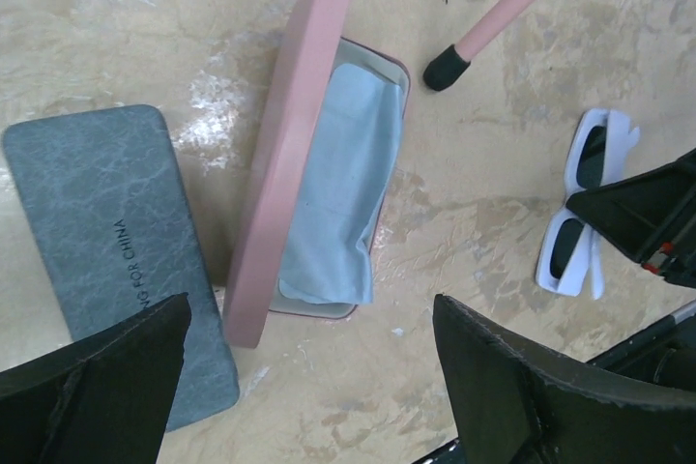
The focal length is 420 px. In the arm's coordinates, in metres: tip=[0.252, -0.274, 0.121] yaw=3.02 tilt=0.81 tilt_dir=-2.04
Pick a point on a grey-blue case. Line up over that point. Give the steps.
Grey-blue case: pixel (92, 159)
Where the gripper would land: (256, 259)
Gap right in the picture ≈ -0.079 m
Gap up in the picture ≈ 0.054 m
Picture right, in the arm's axes = (cos(yaw), sin(yaw)) = (cos(3.02), sin(3.02)) = (-0.993, 0.121)
Picture up, in the arm's axes = (-sin(yaw), cos(yaw)) = (-0.121, -0.993)
Move = gap right × picture right + gap up × picture up = -0.079 × (-0.993, 0.121) + 0.054 × (-0.121, -0.993) = (0.072, -0.063) m
Goal = tip + move = (0.252, -0.274) + (0.072, -0.063) = (0.324, -0.337) m
Length of the move = √(0.072² + (-0.063)²) = 0.096 m
Lined up to begin with (within 0.02 m)? 0.096 ≥ 0.02, so no
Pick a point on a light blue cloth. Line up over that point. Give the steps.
Light blue cloth: pixel (325, 275)
Where the gripper would land: (256, 259)
Gap right in the picture ≈ 0.038 m
Gap up in the picture ≈ -0.008 m
Picture right, in the arm's axes = (cos(yaw), sin(yaw)) = (cos(3.02), sin(3.02)) = (-0.993, 0.121)
Picture up, in the arm's axes = (-sin(yaw), cos(yaw)) = (-0.121, -0.993)
Move = gap right × picture right + gap up × picture up = 0.038 × (-0.993, 0.121) + (-0.008) × (-0.121, -0.993) = (-0.037, 0.013) m
Goal = tip + move = (0.252, -0.274) + (-0.037, 0.013) = (0.215, -0.261) m
Length of the move = √((-0.037)² + 0.013²) = 0.039 m
Lined up to begin with (within 0.02 m)? 0.039 ≥ 0.02, so no
